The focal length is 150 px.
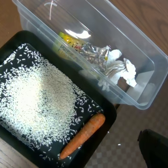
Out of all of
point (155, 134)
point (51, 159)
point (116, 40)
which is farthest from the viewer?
point (116, 40)

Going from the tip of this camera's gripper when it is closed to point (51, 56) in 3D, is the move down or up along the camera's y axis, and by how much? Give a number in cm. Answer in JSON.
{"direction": "up", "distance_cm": 9.4}

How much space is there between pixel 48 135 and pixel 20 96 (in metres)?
0.102

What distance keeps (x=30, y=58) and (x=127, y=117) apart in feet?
0.882

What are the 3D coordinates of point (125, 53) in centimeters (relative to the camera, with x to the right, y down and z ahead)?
(10.0, -7.4, 38.4)

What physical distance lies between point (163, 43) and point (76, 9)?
0.921 ft

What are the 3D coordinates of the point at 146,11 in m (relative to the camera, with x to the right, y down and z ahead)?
(0.184, -0.215, 0.471)

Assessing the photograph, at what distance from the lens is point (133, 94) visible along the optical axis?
357 millimetres

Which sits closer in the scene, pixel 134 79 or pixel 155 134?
pixel 155 134

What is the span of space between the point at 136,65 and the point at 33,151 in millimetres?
309

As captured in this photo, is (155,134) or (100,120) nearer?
(155,134)

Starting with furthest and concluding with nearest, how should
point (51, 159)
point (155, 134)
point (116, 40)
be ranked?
point (116, 40), point (51, 159), point (155, 134)

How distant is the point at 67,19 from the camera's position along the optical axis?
370 mm

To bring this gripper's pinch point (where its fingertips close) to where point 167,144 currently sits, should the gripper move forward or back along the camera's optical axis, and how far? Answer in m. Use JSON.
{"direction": "back", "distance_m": 0.017}

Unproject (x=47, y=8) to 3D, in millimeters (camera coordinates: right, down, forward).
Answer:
(-90, -183, 356)

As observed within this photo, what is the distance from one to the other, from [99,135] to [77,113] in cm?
6.6

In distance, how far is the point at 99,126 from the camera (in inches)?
12.94

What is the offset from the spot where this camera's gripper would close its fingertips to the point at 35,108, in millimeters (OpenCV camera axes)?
(-90, 17, 216)

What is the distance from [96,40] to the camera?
38.6 centimetres

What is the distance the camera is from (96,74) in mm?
281

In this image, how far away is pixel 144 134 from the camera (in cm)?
9.7

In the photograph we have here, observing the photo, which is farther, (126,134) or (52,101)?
(126,134)

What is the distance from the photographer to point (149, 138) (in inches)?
3.57

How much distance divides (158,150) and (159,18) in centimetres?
50.1

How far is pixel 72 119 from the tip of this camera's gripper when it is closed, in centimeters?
24.5

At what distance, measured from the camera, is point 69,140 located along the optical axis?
12.82 inches

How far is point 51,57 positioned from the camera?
12.94 inches
